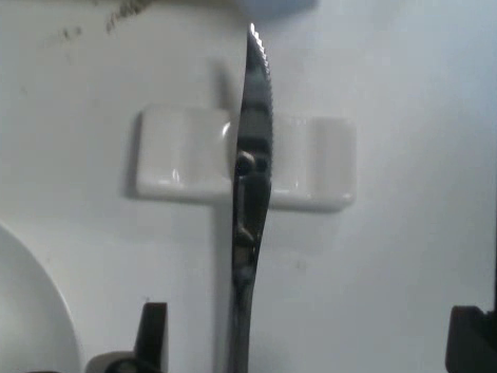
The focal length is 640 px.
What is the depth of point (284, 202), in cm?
29.5
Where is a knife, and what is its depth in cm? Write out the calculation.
Location: (250, 175)
Edges: (233, 215), (266, 217)
Size in the image = sqrt((266 - 233)^2 + (217 - 215)^2) = 33 px
Real size ≈ 1.5 cm
Distance from the camera = focal length * real size / size in the image = 640 * 1.5 / 33 = 29.1 cm
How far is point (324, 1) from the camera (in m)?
0.315
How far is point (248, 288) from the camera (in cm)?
29.2
